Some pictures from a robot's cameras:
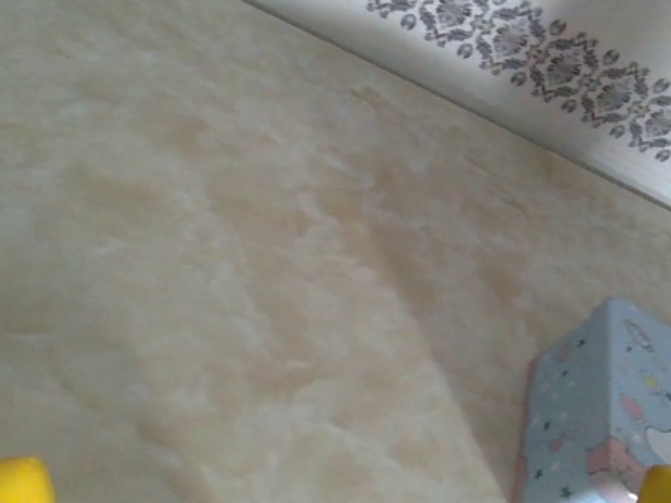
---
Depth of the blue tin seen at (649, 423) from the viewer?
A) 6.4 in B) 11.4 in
B)
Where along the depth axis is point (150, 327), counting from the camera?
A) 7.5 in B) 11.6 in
B)
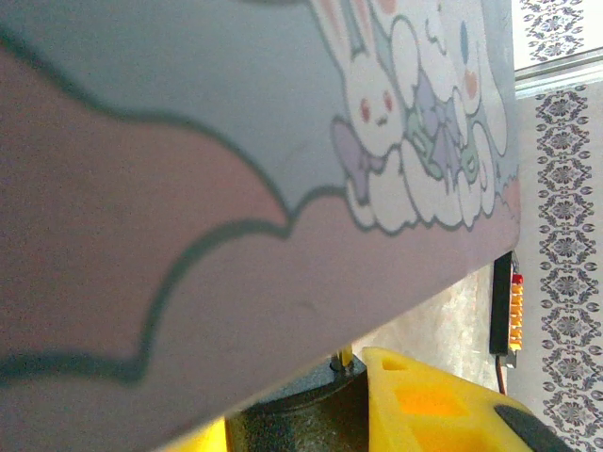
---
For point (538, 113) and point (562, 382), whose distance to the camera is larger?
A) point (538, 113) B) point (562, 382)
A)
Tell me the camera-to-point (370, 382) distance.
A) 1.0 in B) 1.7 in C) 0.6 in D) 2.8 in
D)
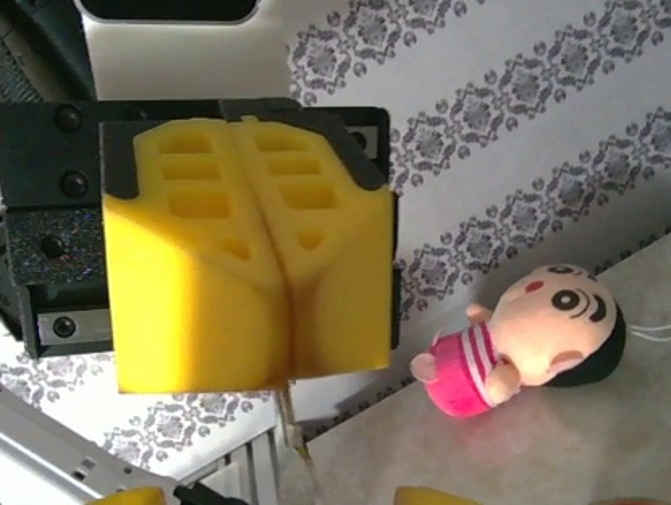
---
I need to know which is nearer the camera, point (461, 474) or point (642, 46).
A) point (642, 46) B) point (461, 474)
B)
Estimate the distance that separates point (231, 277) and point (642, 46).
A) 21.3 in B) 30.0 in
B)
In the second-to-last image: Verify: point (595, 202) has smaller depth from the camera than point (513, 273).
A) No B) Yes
A)
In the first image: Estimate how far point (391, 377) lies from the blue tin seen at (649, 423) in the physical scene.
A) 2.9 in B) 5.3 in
B)
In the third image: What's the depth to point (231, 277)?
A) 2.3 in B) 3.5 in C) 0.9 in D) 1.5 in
B)
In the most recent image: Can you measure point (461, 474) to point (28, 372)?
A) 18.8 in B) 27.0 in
A)
